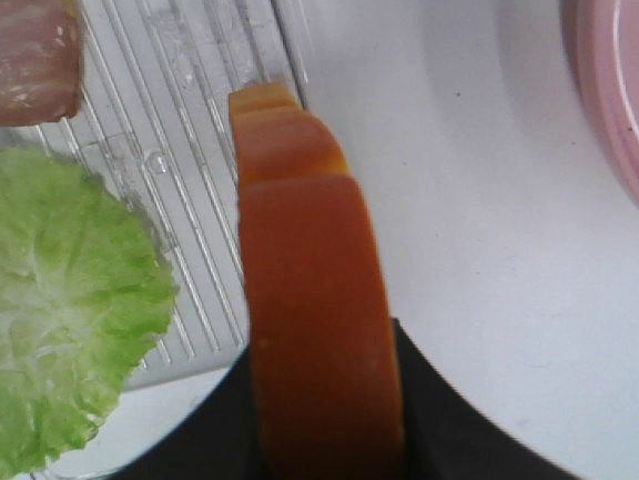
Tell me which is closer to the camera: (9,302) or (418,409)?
(418,409)

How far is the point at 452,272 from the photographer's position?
0.226 metres

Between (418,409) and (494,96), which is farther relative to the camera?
(494,96)

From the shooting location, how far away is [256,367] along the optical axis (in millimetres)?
73

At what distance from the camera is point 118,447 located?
26.0 cm

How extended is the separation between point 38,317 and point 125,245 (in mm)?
41

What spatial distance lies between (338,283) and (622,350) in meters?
0.211

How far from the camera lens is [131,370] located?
240 mm

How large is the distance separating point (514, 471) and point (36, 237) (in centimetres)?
19.4

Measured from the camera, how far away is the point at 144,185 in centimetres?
21.6

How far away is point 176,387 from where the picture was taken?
0.249 meters

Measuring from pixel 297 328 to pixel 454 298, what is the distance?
6.68 inches

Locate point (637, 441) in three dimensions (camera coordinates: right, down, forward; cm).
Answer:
(14.4, 9.1, 25.3)

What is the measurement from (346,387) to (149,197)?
166mm

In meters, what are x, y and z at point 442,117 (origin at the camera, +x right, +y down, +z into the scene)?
(0.046, -0.046, 0.203)

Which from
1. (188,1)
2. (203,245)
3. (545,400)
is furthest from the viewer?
(545,400)

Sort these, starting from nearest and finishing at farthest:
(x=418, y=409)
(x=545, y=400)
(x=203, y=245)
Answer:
1. (x=418, y=409)
2. (x=203, y=245)
3. (x=545, y=400)

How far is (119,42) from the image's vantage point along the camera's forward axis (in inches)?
7.74

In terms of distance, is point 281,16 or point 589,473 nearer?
point 281,16

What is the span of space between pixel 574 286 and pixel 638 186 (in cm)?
5.3

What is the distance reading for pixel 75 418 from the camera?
0.721 ft

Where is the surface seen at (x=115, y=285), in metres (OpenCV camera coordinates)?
(-0.081, 0.018, 0.222)

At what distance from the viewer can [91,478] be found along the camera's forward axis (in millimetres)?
266
